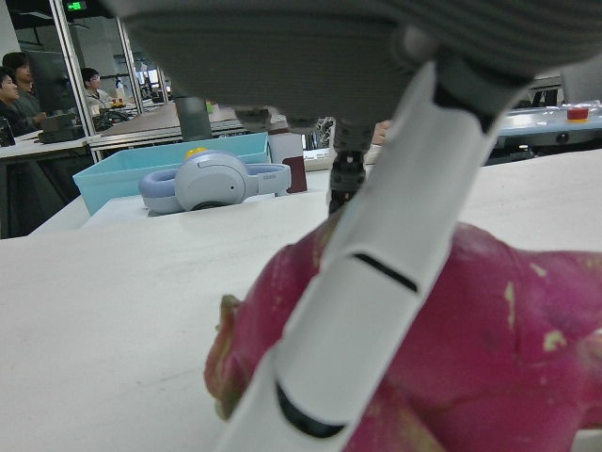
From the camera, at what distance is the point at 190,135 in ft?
3.305

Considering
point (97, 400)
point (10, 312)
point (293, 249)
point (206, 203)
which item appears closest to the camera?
point (293, 249)

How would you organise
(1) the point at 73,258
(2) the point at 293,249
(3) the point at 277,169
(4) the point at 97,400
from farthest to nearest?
1. (3) the point at 277,169
2. (1) the point at 73,258
3. (4) the point at 97,400
4. (2) the point at 293,249

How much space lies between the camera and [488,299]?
0.323 ft

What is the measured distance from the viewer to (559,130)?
66.1 centimetres

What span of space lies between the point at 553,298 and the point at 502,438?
34 millimetres

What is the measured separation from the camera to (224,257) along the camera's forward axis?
1.270ft

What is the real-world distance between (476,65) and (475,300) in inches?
2.19

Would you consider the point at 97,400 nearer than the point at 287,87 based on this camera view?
No

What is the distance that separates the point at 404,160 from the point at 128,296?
12.55 inches

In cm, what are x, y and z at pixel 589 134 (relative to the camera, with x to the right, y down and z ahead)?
(43.8, -13.8, 66.3)

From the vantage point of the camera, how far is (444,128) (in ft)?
0.214

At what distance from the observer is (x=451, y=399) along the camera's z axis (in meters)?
0.098

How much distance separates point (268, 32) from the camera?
2.86 inches

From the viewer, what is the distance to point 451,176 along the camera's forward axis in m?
0.065

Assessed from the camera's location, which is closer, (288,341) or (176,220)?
(288,341)

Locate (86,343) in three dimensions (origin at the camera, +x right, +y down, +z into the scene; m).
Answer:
(-0.141, 0.078, 0.283)

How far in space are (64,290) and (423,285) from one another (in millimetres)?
370

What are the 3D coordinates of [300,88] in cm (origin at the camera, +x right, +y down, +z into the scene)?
(0.0, -2.6, 8.4)

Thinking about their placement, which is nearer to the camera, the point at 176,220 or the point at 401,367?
the point at 401,367

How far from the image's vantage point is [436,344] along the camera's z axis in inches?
3.85

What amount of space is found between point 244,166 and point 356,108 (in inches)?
18.40

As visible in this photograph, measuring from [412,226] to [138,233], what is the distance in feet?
1.490
